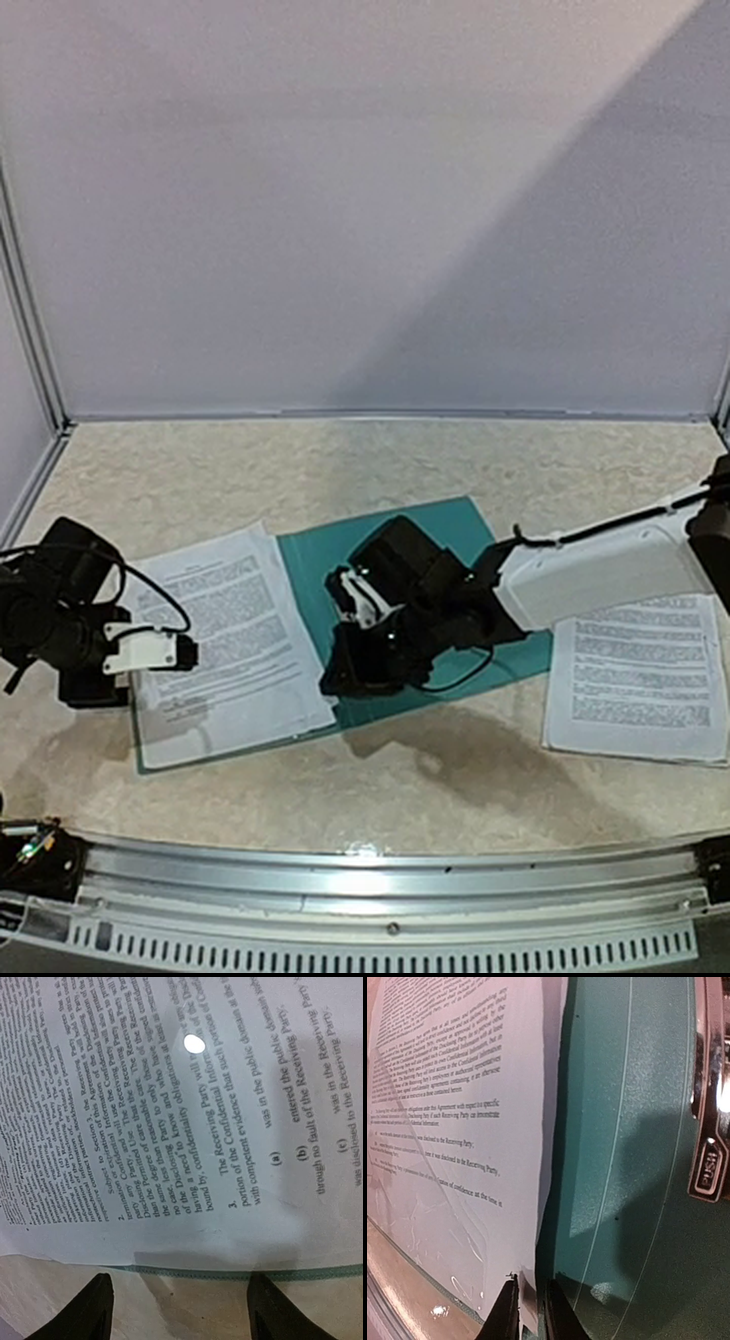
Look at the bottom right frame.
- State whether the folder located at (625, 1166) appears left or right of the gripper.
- right
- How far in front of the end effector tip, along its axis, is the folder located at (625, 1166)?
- 0.7 cm
